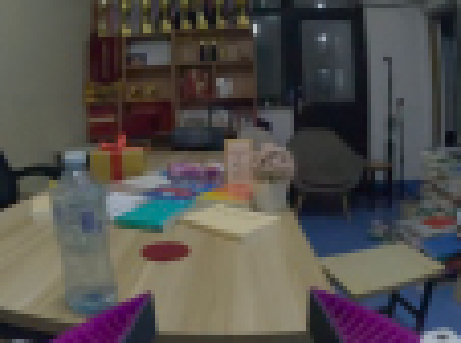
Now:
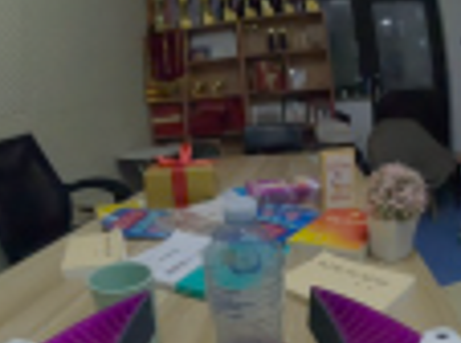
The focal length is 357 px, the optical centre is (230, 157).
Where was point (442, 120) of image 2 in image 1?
[361, 131]
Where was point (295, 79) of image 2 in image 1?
[222, 88]
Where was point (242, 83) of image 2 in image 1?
[173, 89]
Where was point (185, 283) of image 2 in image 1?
[120, 219]
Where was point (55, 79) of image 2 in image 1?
[6, 76]
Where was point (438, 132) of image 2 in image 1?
[354, 141]
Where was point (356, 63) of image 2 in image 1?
[281, 76]
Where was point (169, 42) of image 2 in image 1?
[109, 48]
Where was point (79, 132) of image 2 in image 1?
[24, 126]
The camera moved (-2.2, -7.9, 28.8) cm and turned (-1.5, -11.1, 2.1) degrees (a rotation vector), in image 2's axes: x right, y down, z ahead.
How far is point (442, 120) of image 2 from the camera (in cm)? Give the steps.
In image 1: (361, 131)
Lens distortion: too large to triangulate
Depth ≈ 324.7 cm
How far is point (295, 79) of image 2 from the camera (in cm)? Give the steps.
In image 1: (222, 88)
Lens distortion: small
Without the rotation = (222, 88) rotated by (1.5, 11.1, -2.1) degrees = (289, 76)
Parallax in x = 289 − 295 = -6 px, too small to triangulate
Depth ≈ 331.4 cm
